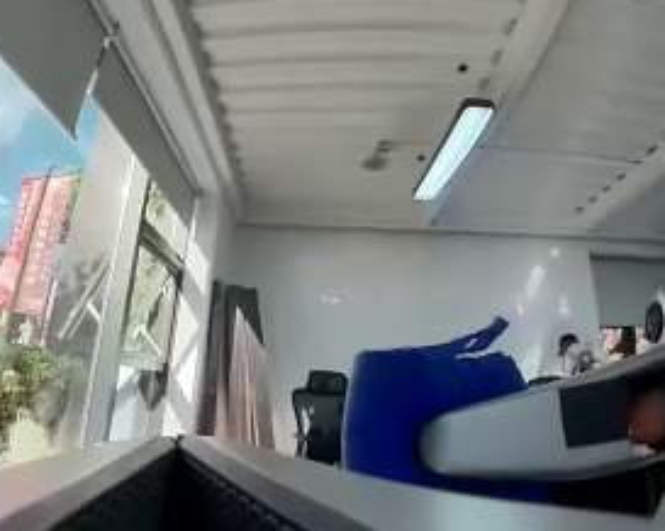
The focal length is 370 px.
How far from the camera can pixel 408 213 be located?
413.5 centimetres

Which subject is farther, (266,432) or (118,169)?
(266,432)

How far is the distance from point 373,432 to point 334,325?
3.677 metres

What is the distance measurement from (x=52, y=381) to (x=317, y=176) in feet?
9.203

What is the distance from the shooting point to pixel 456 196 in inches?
150.83

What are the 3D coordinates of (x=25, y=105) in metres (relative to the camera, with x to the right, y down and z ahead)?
(-1.123, -0.653, 1.016)

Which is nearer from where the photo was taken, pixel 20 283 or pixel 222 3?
pixel 20 283

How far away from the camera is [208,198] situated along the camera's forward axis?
3.016 m

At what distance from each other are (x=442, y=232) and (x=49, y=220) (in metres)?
3.807

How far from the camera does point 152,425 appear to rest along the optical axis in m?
2.399

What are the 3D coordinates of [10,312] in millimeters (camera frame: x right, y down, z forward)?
(-1198, 199, 1041)

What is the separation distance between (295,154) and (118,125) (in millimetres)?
1771

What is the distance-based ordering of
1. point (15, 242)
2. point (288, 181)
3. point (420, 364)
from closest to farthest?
1. point (420, 364)
2. point (15, 242)
3. point (288, 181)

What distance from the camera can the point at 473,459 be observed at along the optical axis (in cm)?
13.7

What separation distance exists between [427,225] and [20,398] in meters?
3.899

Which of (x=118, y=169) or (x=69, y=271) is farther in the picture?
(x=118, y=169)

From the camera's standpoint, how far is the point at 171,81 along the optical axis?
1815mm

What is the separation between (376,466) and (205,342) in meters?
2.769

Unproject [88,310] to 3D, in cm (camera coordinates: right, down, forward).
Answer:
(-125.5, 25.4, 164.8)

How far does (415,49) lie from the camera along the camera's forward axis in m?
2.157

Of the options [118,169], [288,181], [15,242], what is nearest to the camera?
[15,242]

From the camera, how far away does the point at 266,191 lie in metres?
3.707

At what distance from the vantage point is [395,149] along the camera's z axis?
3005 mm
